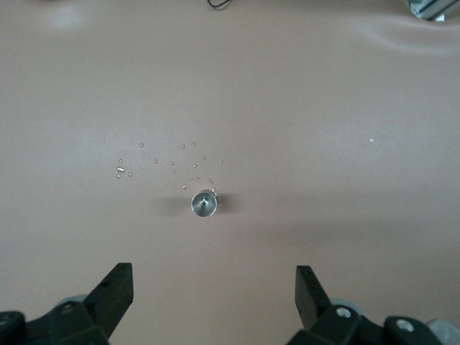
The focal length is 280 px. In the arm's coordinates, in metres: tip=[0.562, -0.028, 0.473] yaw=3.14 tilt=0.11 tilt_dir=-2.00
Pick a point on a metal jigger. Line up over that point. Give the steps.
Metal jigger: at (204, 203)
Where the gripper would land: (218, 205)
Gap right in the image ~ -0.026 m
Gap up in the image ~ 0.016 m
Image right, in the arm's axes = (cos(yaw), sin(yaw)) = (cos(3.14), sin(3.14)) = (-1.000, 0.002)
Image up, in the arm's axes = (-sin(yaw), cos(yaw)) = (-0.002, -1.000)
Move = gap right * image right + gap up * image up = -0.026 * (-1.000, 0.002) + 0.016 * (-0.002, -1.000) = (0.026, -0.016) m
New position = tip + move = (0.562, -0.028) + (0.026, -0.016) = (0.588, -0.044) m
Length of the move = sqrt(0.026**2 + (-0.016)**2) = 0.031 m
Lined up already (within 0.02 m)? 0.031 >= 0.02, so no
